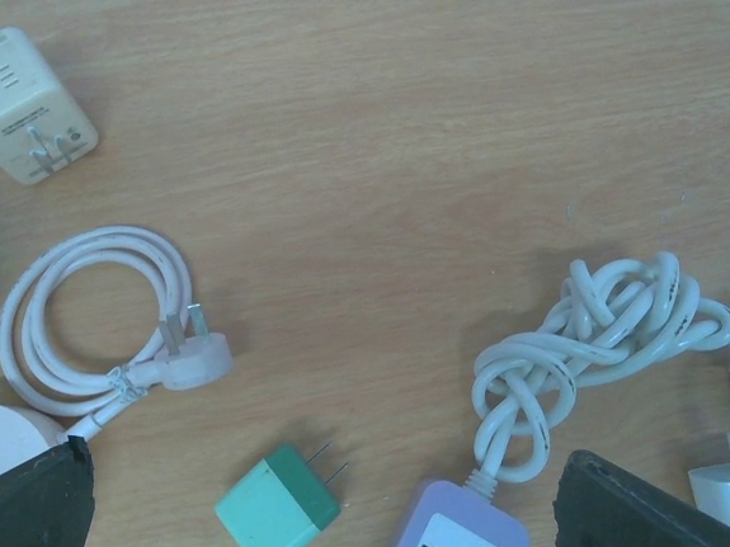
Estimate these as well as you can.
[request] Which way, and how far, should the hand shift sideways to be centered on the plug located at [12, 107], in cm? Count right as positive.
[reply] -16.7
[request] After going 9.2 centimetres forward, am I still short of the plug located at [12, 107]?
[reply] Yes.
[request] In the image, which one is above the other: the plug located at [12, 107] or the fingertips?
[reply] The plug located at [12, 107].
